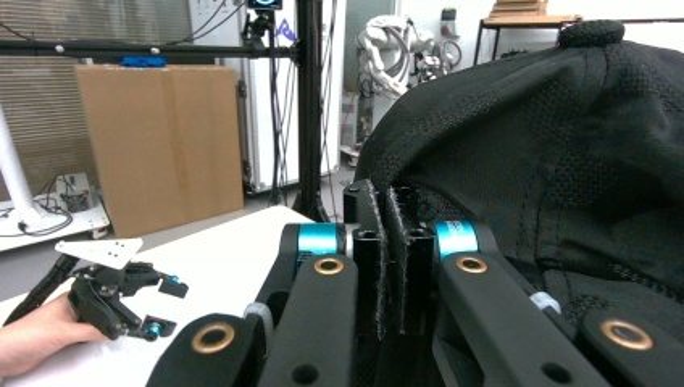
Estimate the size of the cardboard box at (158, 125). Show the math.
True size ≈ 92.6 cm
Opposite edges: (155, 67), (166, 228)
Apparent size = √((166 − 155)² + (228 − 67)²) = 161 px
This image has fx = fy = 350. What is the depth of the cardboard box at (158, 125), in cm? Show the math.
Distance = focal length × true size / apparent size = 350 × 92.6 / 161 = 201.3 cm
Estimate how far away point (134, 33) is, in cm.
251.4
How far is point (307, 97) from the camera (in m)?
1.518
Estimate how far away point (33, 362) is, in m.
0.423
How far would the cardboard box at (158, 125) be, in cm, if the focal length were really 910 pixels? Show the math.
Distance = focal length × true size / apparent size = 910 × 92.6 / 161 = 523.4 cm
